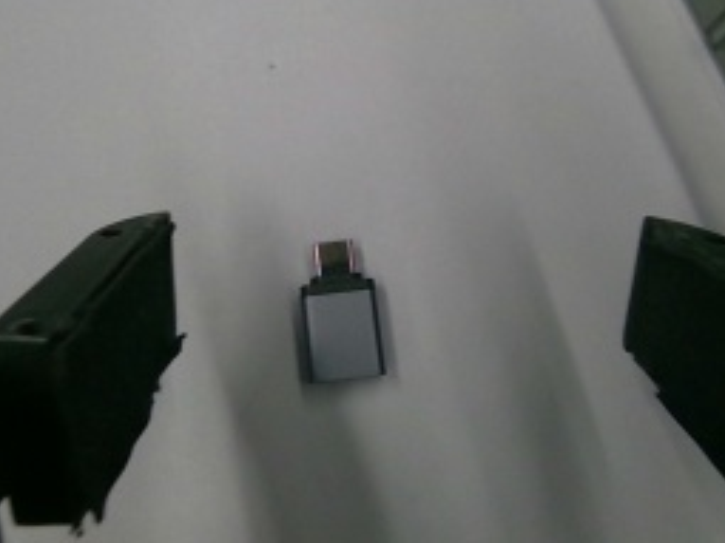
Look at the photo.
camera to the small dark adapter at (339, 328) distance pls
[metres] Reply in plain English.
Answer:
The camera is separated from the small dark adapter at (339, 328) by 0.115 metres.
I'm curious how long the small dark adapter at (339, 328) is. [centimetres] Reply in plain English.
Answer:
The estimated length of the small dark adapter at (339, 328) is 2.6 centimetres.
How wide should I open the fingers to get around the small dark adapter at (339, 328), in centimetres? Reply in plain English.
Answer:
The span of the small dark adapter at (339, 328) from edge to edge is 1.3 centimetres.
